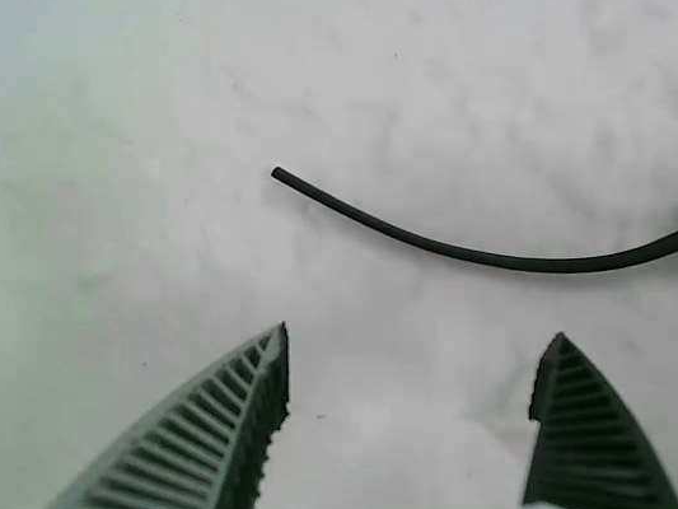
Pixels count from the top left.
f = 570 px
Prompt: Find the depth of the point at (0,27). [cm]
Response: 21.1 centimetres.

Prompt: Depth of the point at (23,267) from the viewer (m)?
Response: 0.191 metres.

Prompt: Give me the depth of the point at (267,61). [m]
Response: 0.191 metres.

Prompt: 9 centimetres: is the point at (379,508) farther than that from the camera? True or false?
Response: True.

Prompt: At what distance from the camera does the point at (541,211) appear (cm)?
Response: 16.9 centimetres.

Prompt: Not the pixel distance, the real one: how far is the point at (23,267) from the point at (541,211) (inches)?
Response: 6.6 inches.

